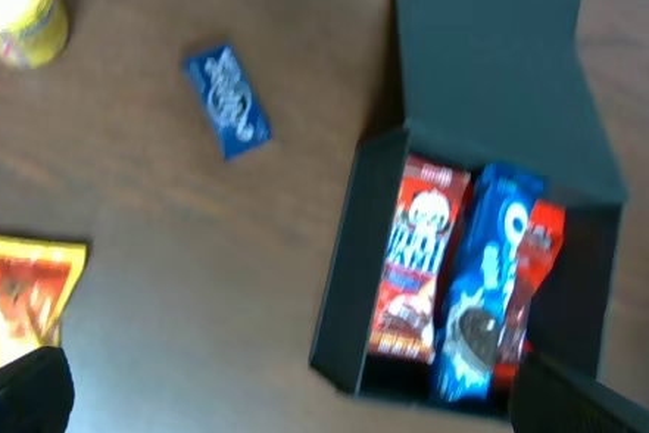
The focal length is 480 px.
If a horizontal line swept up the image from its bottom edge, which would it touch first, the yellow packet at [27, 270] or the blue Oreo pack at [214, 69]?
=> The yellow packet.
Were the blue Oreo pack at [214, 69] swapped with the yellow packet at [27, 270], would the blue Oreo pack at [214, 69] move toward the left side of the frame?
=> Yes.
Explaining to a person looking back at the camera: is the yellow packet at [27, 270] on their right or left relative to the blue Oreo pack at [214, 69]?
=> Right.
